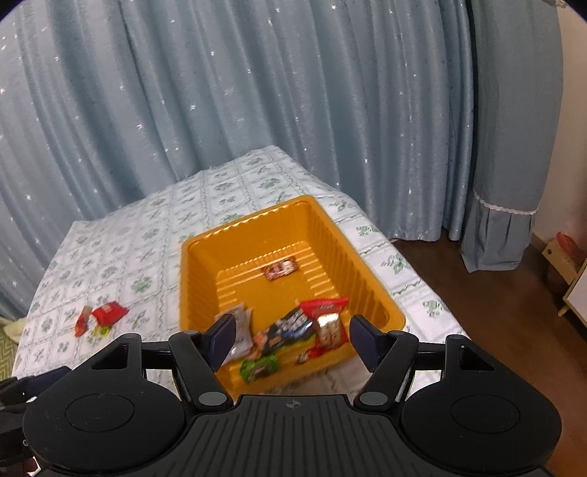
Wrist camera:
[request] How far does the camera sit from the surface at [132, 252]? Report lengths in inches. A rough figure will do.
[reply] Somewhere near 22 in.
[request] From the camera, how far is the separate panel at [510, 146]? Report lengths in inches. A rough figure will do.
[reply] The separate panel at [510, 146] sits about 30 in away.
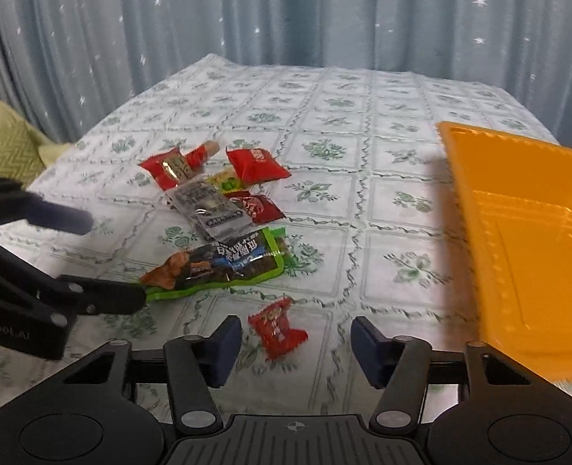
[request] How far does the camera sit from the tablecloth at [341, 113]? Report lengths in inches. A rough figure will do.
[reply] Somewhere near 19 in.
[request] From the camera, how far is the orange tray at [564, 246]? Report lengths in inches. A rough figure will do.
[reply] The orange tray at [564, 246] sits about 10 in away.
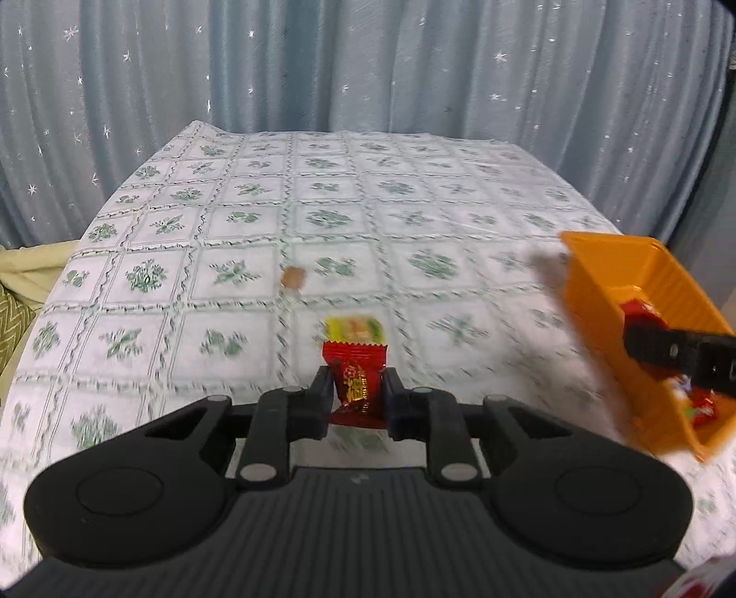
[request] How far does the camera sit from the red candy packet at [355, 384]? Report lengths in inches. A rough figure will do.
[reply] Somewhere near 6 in.
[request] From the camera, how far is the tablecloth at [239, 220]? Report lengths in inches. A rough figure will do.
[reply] The tablecloth at [239, 220] sits about 15 in away.
